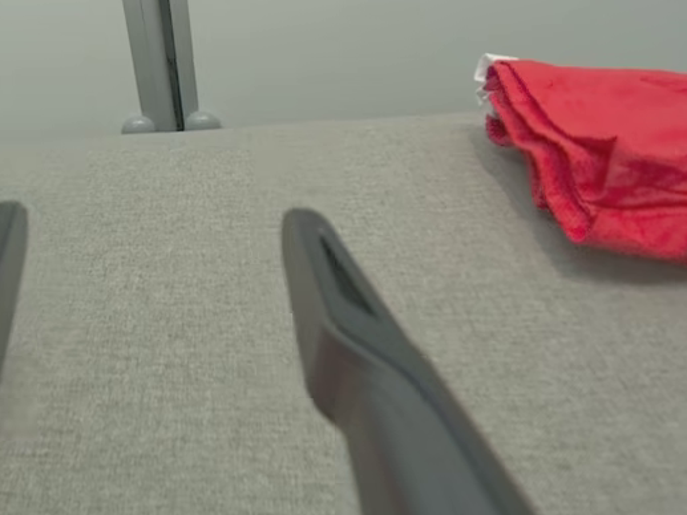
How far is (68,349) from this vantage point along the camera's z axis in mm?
231

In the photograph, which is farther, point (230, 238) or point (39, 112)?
point (39, 112)

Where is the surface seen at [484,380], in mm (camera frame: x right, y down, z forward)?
(43, 39, 236)

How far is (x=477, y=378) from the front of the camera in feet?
0.771

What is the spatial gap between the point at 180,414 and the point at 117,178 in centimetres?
17.7

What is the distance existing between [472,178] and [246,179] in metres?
0.111

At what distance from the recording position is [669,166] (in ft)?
0.875

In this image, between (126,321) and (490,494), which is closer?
(490,494)

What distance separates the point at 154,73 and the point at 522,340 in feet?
1.740

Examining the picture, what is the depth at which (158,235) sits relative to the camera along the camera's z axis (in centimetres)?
29.3

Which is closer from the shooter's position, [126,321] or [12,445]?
[12,445]

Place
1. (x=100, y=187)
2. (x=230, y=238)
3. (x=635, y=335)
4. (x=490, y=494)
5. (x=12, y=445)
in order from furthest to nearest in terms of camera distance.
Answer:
1. (x=100, y=187)
2. (x=230, y=238)
3. (x=635, y=335)
4. (x=12, y=445)
5. (x=490, y=494)

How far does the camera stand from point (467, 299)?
26.7 centimetres

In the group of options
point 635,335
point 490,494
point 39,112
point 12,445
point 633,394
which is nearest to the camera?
point 490,494

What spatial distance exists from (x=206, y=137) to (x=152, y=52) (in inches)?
12.22

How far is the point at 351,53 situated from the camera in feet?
2.204

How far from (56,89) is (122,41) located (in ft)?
0.312

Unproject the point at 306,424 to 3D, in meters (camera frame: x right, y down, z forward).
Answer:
(-0.012, 0.052, 0.214)

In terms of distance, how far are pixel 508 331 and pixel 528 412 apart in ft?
0.116

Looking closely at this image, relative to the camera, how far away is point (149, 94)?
67.1 centimetres

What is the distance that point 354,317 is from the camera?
0.090 meters

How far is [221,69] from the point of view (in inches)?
26.16

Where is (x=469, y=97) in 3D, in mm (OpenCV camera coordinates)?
(126, -167, 715)
